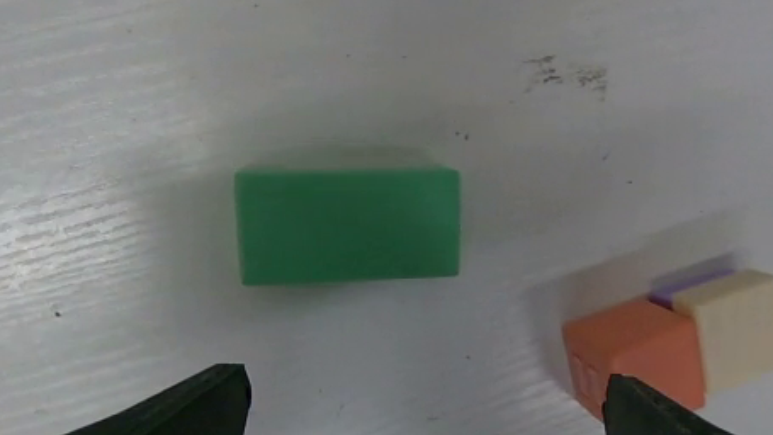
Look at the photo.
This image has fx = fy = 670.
For moving the green block @ (310,225) to the purple block @ (661,296), state the direction in the image: up or down.
=> Down
Toward the orange block @ (636,338) in the image: is the green block @ (310,225) moved up or down?
=> Down
Horizontally in the photo, is the path from the green block @ (310,225) to the purple block @ (661,296) to the right or to the left?
=> Right
Look at the green block @ (310,225): is the orange block @ (636,338) to its left or its right in the photo?
=> Right
Would the green block @ (310,225) turn out narrow enough for fingers spreading to 17 millimetres? (yes/no)
=> No
